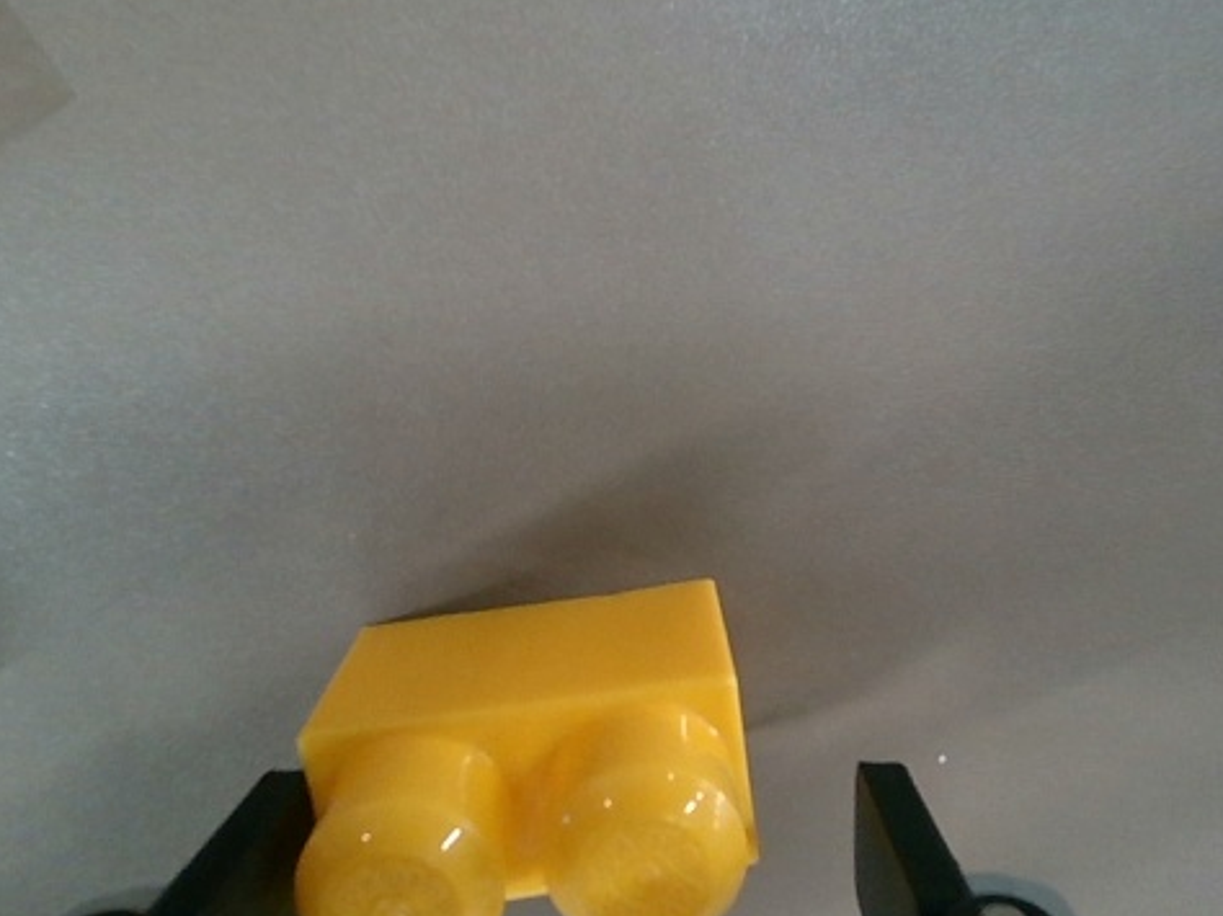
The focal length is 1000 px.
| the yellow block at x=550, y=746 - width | 2 inches |
